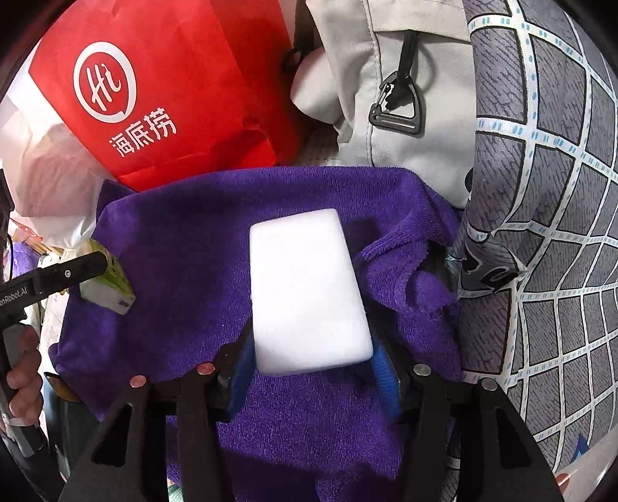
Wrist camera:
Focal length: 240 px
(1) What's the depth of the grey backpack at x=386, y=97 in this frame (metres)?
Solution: Roughly 0.109 metres from the viewpoint.
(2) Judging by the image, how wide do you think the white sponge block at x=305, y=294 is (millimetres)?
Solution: Around 49 millimetres across.
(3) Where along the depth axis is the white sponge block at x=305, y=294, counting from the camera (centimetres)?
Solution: The white sponge block at x=305, y=294 sits about 10.2 centimetres away.
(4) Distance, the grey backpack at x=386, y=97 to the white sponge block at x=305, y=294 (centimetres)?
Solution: Best guess: 11.9 centimetres.
